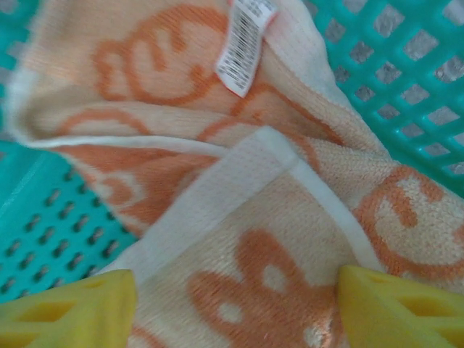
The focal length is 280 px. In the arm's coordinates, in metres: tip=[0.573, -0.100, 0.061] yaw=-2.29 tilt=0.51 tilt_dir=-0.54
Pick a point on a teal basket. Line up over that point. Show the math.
Teal basket: at (406, 65)
Where the gripper would land: (236, 281)
Gap right in the image ≈ 0.053 m
Gap up in the image ≈ 0.066 m
Image right, in the arm's axes = (cos(yaw), sin(yaw)) = (cos(-2.29), sin(-2.29)) = (-0.659, -0.752)
Image up, in the arm's axes = (-sin(yaw), cos(yaw)) = (0.752, -0.659)
Move = gap right × image right + gap up × image up = 0.053 × (-0.659, -0.752) + 0.066 × (0.752, -0.659) = (0.015, -0.083) m
Target = tip + move = (0.573, -0.100) + (0.015, -0.083) = (0.588, -0.183) m
Distance to move = √(0.015² + (-0.083)²) = 0.084 m
Lined up already (within 0.02 m)? 0.084 ≥ 0.02, so no
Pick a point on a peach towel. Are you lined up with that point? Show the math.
Peach towel: at (254, 239)
Where the gripper would land: (236, 281)
Gap right in the image ≈ 0.007 m
Gap up in the image ≈ 0.014 m
Image right, in the arm's axes = (cos(yaw), sin(yaw)) = (cos(-2.29), sin(-2.29)) = (-0.659, -0.752)
Image up, in the arm's axes = (-sin(yaw), cos(yaw)) = (0.752, -0.659)
Move = gap right × image right + gap up × image up = 0.007 × (-0.659, -0.752) + 0.014 × (0.752, -0.659) = (0.006, -0.014) m
Target = tip + move = (0.573, -0.100) + (0.006, -0.014) = (0.579, -0.114) m
Distance to move = √(0.006² + (-0.014)²) = 0.015 m
Lined up (within 0.02 m)? 0.015 < 0.02, so yes
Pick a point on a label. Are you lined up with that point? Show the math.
Label: at (243, 47)
Where the gripper would land: (236, 281)
Gap right in the image ≈ 0.005 m
Gap up in the image ≈ 0.080 m
Image right, in the arm's axes = (cos(yaw), sin(yaw)) = (cos(-2.29), sin(-2.29)) = (-0.659, -0.752)
Image up, in the arm's axes = (-sin(yaw), cos(yaw)) = (0.752, -0.659)
Move = gap right × image right + gap up × image up = 0.005 × (-0.659, -0.752) + 0.080 × (0.752, -0.659) = (0.057, -0.056) m
Target = tip + move = (0.573, -0.100) + (0.057, -0.056) = (0.630, -0.156) m
Distance to move = √(0.057² + (-0.056)²) = 0.080 m
Lined up (within 0.02 m)? 0.080 ≥ 0.02, so no
